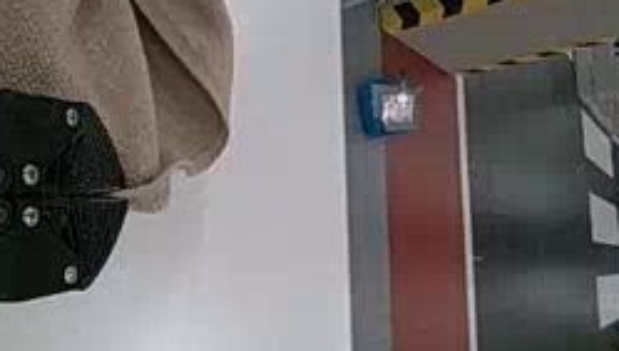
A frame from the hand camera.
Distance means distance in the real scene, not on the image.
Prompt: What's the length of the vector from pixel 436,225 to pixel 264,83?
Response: 2.34 m

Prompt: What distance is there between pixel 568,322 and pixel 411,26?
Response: 3.42 m

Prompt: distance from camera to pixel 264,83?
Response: 0.44 m

